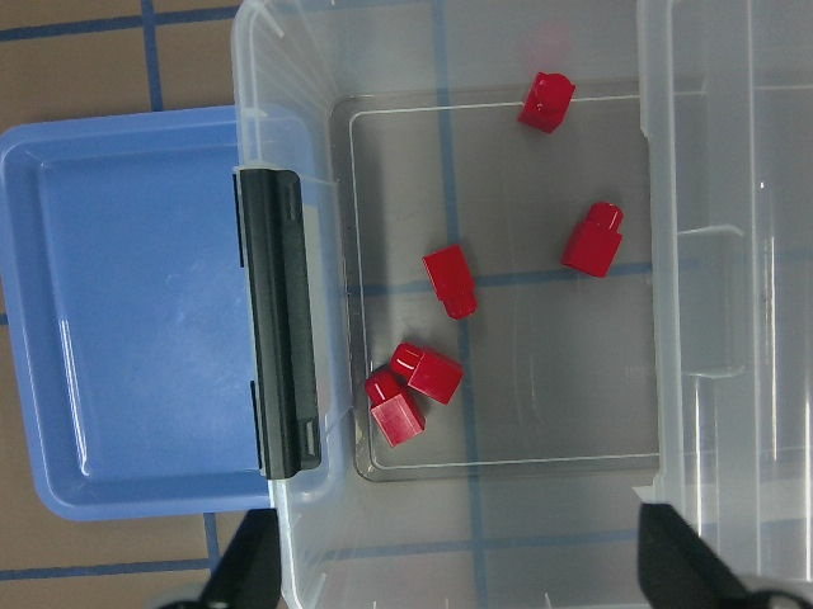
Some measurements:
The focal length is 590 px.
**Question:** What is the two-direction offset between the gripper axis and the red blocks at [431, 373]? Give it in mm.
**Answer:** 4 to the right, 29 down

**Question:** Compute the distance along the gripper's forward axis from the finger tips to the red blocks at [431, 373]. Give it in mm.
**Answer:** 310

